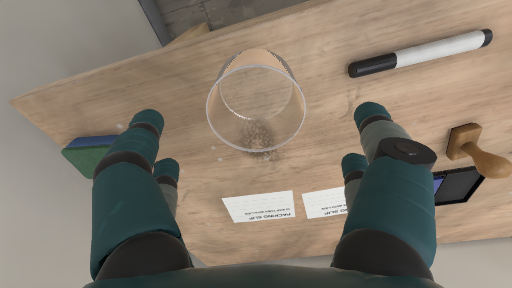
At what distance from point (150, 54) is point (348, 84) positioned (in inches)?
9.89

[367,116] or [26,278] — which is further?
[26,278]

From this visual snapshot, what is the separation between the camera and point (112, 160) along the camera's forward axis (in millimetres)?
70

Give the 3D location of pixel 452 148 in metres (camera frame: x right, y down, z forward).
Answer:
(0.304, 0.007, 0.297)

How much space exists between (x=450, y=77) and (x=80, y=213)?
0.68 meters

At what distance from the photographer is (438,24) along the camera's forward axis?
0.661ft

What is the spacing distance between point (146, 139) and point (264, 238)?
51.7 centimetres

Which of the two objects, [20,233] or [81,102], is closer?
[81,102]

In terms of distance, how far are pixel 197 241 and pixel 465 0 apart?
0.66 metres

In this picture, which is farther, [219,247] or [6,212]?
[219,247]

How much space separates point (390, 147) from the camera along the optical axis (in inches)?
2.78

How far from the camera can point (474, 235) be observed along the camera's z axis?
1.699 ft

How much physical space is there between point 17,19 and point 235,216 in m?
0.59

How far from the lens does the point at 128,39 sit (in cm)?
65.6

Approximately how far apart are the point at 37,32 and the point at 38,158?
266 millimetres

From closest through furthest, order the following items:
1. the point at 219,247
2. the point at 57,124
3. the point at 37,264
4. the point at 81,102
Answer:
1. the point at 81,102
2. the point at 57,124
3. the point at 37,264
4. the point at 219,247

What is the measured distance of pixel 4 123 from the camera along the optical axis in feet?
1.07

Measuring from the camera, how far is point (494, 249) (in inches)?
20.30

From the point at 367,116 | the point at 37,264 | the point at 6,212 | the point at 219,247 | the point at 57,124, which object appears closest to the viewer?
the point at 367,116

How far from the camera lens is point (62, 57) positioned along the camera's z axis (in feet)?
1.43

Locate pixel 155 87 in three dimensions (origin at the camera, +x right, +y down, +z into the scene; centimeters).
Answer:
(-12.9, -7.2, 24.6)

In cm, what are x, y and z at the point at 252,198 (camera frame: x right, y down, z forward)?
(-0.7, 11.5, 40.4)

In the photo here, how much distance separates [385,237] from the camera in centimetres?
4.2
